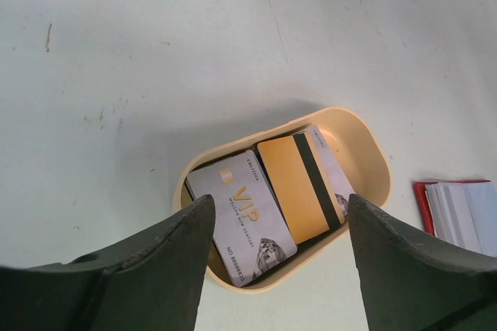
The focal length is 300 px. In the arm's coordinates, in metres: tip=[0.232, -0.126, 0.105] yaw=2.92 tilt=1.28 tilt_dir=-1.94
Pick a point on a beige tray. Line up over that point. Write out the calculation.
Beige tray: pixel (346, 132)
Where the gripper would land: (235, 224)
Gap right in the image ≈ 0.111 m
Gap up in the image ≈ 0.100 m
Image right, in the arm's axes = (cos(yaw), sin(yaw)) = (cos(2.92), sin(2.92)) = (-0.976, 0.220)
Image up, in the arm's axes = (-sin(yaw), cos(yaw)) = (-0.220, -0.976)
Move = gap right · image right + gap up · image up = 0.111 · (-0.976, 0.220) + 0.100 · (-0.220, -0.976) = (-0.130, -0.073) m
New position = tip + move = (0.232, -0.126) + (-0.130, -0.073) = (0.102, -0.199) m
Distance to move = √((-0.130)² + (-0.073)²) = 0.149 m
Already lined up (within 0.02 m)? 0.149 ≥ 0.02, so no
